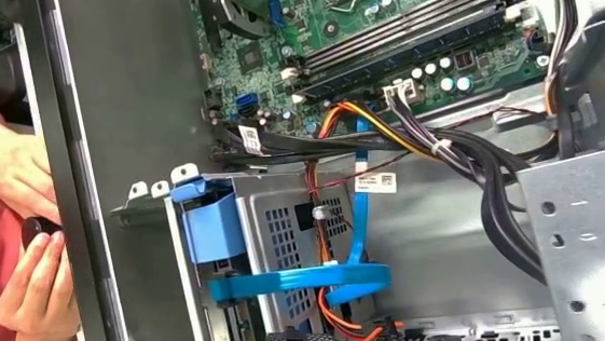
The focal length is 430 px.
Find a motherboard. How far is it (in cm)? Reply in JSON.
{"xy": [316, 15], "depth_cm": 32.1}
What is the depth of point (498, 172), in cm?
19.8
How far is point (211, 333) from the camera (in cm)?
21.2
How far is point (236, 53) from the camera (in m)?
0.36
